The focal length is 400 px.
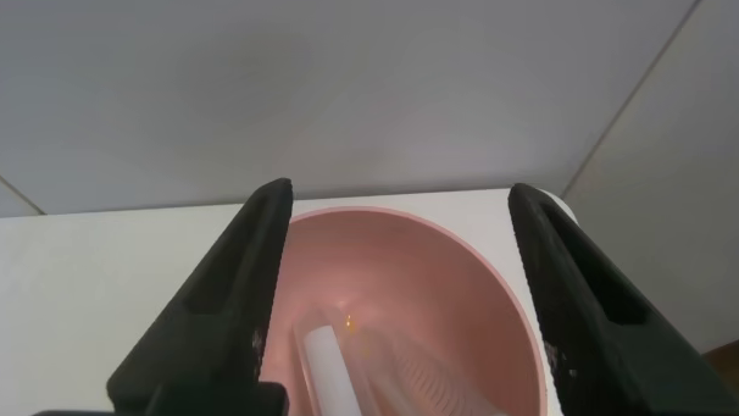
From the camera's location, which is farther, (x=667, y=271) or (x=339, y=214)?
(x=667, y=271)

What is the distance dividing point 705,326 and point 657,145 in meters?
0.452

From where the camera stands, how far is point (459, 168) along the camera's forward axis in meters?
0.289

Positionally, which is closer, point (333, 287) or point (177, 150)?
point (333, 287)

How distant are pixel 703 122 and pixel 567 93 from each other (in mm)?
103

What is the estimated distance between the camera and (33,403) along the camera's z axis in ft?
0.688

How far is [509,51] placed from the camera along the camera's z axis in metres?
0.213

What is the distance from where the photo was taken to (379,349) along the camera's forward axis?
0.218 m

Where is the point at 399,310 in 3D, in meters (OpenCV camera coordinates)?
(0.017, 0.057, 0.222)

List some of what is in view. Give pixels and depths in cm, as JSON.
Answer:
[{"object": "pink bowl", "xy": [492, 282], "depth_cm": 17.8}]

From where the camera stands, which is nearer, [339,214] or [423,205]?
[339,214]

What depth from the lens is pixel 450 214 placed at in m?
0.290

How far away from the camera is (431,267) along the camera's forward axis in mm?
204

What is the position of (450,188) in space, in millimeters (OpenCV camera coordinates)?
(62, -15, 306)

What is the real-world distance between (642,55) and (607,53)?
0.075ft

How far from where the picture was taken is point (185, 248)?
10.54 inches

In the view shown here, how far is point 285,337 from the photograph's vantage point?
0.695 ft

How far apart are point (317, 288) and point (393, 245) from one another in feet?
0.160
